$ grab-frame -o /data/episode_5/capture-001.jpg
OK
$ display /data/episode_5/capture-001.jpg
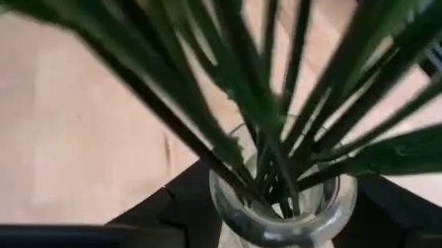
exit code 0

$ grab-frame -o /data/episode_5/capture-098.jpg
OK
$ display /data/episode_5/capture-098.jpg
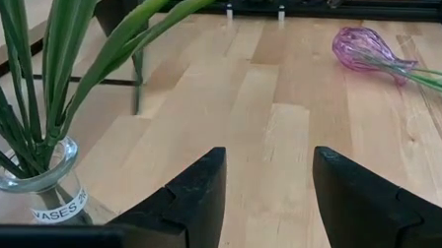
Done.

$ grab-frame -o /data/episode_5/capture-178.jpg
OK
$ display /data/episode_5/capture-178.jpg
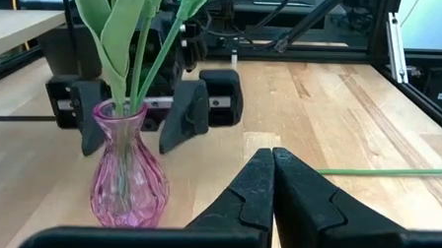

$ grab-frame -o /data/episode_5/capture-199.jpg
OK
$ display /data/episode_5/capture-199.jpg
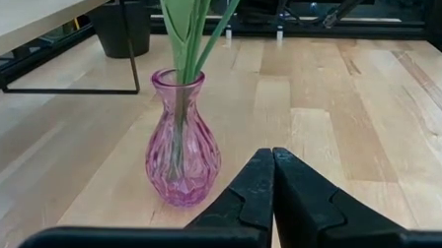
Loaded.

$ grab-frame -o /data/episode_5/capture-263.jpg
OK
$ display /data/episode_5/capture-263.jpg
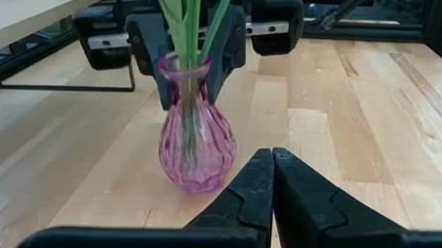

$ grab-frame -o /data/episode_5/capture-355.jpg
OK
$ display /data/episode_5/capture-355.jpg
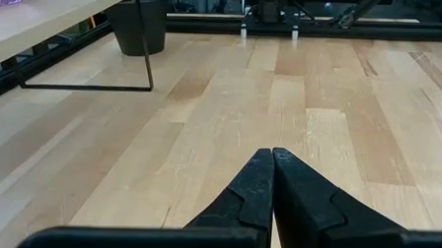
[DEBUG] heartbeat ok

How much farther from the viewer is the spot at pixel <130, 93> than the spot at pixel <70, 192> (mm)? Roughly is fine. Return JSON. {"result_mm": 169}
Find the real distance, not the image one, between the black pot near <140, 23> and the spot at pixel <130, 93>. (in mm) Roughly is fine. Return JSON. {"result_mm": 118}
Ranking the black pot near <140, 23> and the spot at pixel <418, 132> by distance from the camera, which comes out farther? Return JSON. {"result": "black pot near <140, 23>"}
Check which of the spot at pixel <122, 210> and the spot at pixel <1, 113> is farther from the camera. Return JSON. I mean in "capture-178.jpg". {"result": "spot at pixel <1, 113>"}
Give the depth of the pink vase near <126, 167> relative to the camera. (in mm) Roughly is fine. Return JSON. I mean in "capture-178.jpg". {"result_mm": 227}
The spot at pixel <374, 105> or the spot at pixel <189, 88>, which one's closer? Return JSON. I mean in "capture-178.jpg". {"result": "spot at pixel <189, 88>"}
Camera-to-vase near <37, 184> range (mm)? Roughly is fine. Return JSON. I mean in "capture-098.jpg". {"result_mm": 136}
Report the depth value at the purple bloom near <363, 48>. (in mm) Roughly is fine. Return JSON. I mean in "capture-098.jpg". {"result_mm": 431}
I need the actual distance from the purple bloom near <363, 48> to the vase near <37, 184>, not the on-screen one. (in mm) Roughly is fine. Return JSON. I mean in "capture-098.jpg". {"result_mm": 423}
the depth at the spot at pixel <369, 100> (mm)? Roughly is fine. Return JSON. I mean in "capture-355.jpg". {"result_mm": 416}
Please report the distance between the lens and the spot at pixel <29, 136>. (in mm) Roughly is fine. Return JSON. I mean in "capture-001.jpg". {"result_mm": 256}
